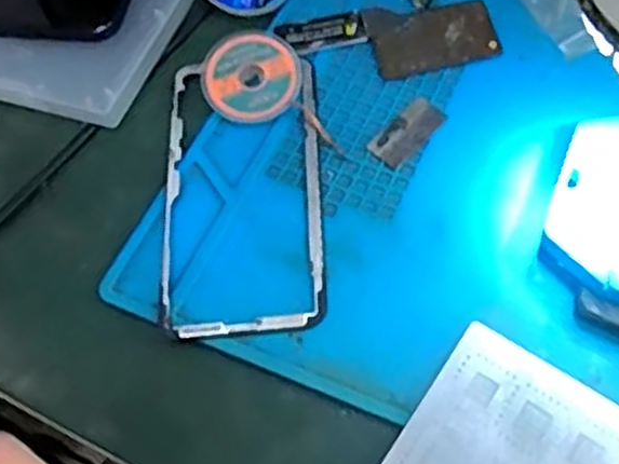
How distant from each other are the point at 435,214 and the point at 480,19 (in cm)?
11.1

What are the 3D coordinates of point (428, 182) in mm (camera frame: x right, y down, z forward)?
(53, -22, 351)

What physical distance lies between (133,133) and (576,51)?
0.218 m

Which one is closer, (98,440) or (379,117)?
(98,440)

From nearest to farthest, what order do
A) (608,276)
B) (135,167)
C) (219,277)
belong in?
(608,276), (219,277), (135,167)

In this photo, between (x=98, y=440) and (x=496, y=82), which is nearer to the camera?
(x=98, y=440)

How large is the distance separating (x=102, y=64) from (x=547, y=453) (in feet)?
0.853

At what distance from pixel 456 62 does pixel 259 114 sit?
99 millimetres

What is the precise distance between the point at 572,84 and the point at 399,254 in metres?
0.122

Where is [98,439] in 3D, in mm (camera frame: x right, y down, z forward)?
(-80, 79, 318)

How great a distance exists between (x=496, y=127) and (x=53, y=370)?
0.711ft

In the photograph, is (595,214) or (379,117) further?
(379,117)

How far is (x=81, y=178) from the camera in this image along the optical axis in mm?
377

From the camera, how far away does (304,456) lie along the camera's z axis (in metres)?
0.303

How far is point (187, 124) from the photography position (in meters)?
0.378

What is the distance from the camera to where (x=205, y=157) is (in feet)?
1.213

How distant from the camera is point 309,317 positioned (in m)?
0.324

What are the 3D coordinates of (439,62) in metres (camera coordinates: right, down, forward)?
(0.063, -0.083, 0.378)

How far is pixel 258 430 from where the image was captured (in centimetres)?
31.0

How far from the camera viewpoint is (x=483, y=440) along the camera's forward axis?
290mm

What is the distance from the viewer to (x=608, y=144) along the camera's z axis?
32.2 cm

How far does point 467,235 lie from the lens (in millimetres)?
337

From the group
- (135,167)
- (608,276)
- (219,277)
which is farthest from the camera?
(135,167)
